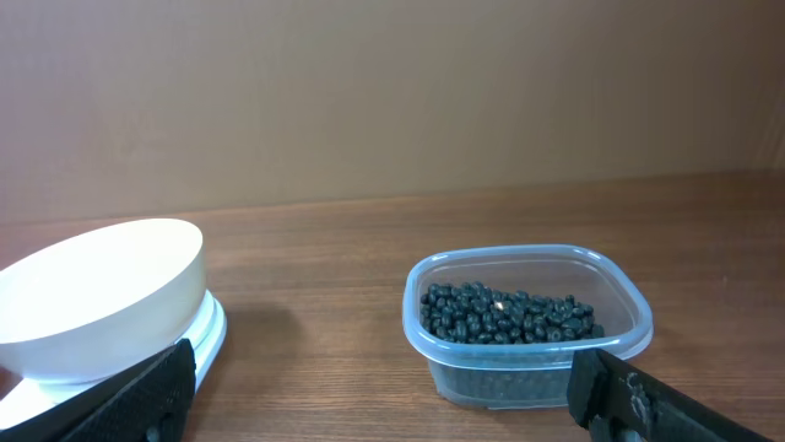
Is the scale at pixel 33,397 to the left or right of the gripper in the image?
=> Left.
robot gripper, avoid the scale at pixel 33,397: which vertical image direction?
=> Up.
To line up with the round plain white bowl at pixel 102,295, should the gripper head left or head right?
=> Left.
To place the scale at pixel 33,397 at the round plain white bowl at pixel 102,295, would a person move it down or up in the picture?
=> Up.
